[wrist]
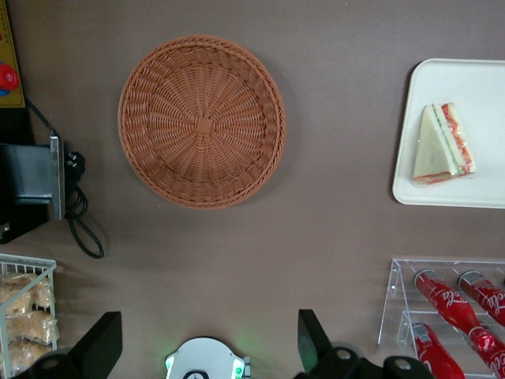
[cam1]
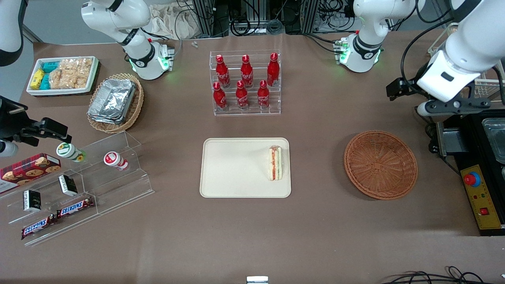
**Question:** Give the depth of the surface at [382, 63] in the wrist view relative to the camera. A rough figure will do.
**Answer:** 54 cm

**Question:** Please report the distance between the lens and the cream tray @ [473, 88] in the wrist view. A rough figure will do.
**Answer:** 54 cm

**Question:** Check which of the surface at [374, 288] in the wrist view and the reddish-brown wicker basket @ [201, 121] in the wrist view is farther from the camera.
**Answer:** the surface at [374, 288] in the wrist view

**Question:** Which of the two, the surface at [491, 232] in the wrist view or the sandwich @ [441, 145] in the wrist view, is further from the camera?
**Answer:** the surface at [491, 232] in the wrist view

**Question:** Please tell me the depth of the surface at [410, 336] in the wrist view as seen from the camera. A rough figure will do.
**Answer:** 58 cm

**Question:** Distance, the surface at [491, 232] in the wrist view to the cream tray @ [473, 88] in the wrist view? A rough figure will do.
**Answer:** 29 cm

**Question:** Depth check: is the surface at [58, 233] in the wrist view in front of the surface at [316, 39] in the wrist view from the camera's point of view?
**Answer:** no

